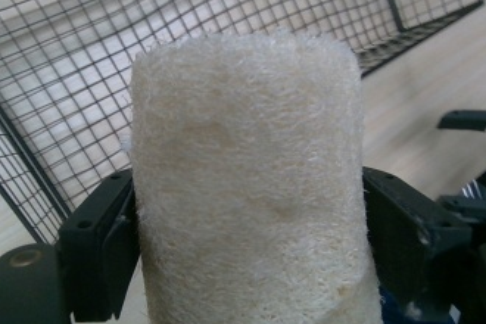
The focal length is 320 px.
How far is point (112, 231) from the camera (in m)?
0.071
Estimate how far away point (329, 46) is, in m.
0.067
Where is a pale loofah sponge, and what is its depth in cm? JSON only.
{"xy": [249, 190], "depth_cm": 6.7}
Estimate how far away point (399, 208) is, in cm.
7.4
